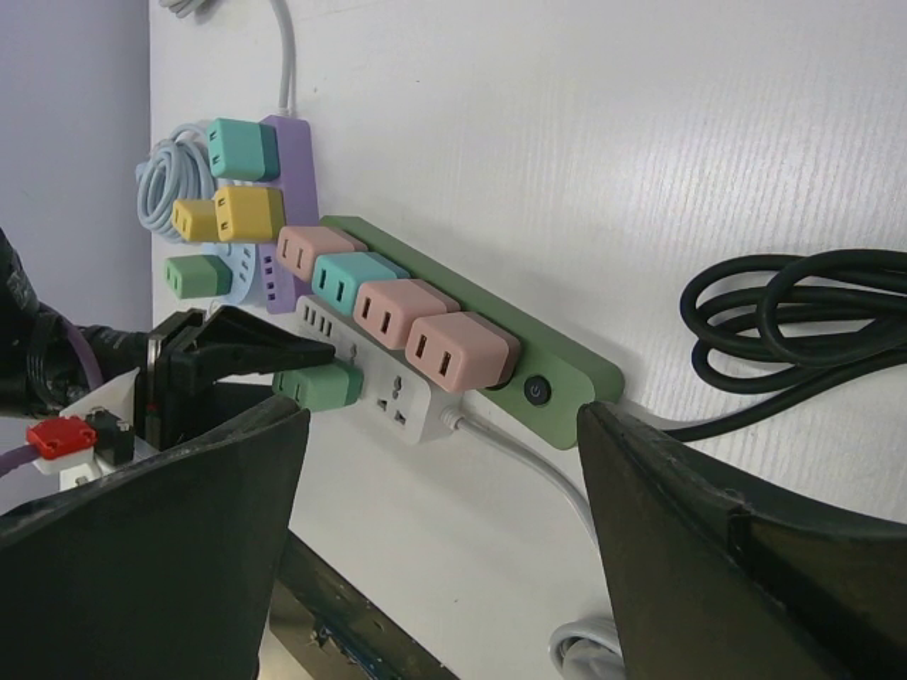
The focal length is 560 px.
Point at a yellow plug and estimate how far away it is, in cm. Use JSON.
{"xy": [250, 211], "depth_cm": 40.9}
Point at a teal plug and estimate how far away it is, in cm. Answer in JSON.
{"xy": [241, 145], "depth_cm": 41.0}
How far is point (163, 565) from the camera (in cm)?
7.7
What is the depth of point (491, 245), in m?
0.337
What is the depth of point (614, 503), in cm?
11.6
